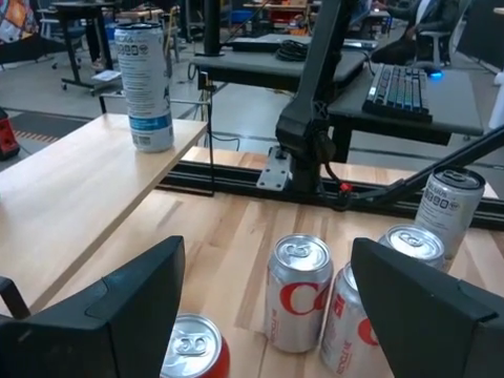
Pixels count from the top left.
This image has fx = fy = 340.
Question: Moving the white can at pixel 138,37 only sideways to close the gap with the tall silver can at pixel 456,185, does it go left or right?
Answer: Right.

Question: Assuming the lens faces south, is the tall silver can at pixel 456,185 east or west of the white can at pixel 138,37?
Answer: West.

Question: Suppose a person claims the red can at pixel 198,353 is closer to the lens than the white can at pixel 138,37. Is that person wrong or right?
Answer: Right.

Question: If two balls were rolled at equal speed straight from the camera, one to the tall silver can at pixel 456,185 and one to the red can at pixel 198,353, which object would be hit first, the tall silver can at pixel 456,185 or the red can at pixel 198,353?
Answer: The red can.

